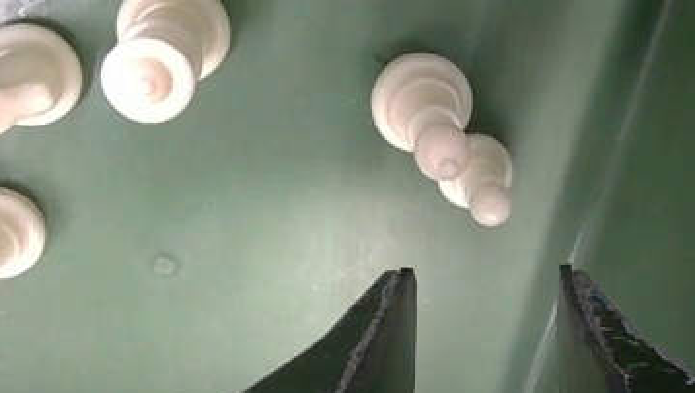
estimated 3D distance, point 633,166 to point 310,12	7.3 centimeters
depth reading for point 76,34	16.0 centimeters
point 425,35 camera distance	16.4 centimeters
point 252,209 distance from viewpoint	17.6 centimeters
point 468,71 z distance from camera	16.7 centimeters
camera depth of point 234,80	16.5 centimeters
